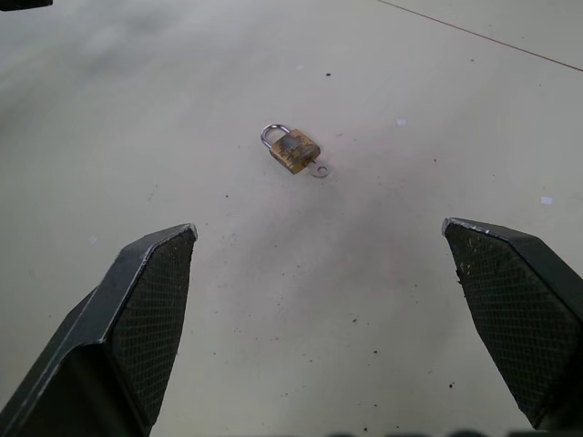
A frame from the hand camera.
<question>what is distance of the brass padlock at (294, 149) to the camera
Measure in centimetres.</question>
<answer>Roughly 20.6 cm.</answer>
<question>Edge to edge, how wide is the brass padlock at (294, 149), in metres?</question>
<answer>Roughly 0.022 m.</answer>
